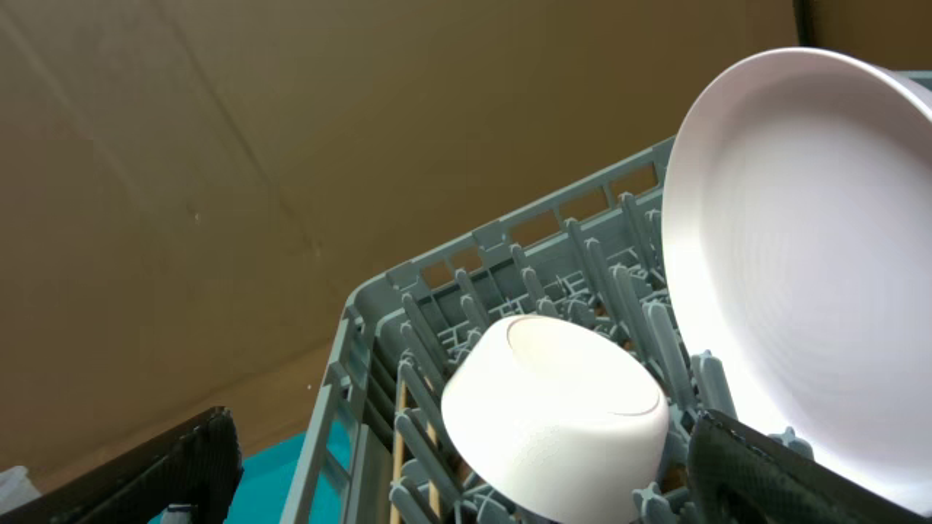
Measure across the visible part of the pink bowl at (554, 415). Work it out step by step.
Physical size ~ 10.3 cm
Edge pixels: (466, 357), (652, 482)
Size in pixels = sqrt((652 - 466)**2 + (482 - 357)**2) = 224 px
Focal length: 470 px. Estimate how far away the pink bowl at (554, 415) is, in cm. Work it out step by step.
Distance = focal length * physical size / size in pixels = 470 * 10.3 / 224 = 21.6 cm
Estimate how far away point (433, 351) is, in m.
0.436
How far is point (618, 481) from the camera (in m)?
0.202
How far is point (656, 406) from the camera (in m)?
0.220
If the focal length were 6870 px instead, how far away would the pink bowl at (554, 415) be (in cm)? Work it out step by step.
Distance = focal length * physical size / size in pixels = 6870 * 10.3 / 224 = 315.9 cm
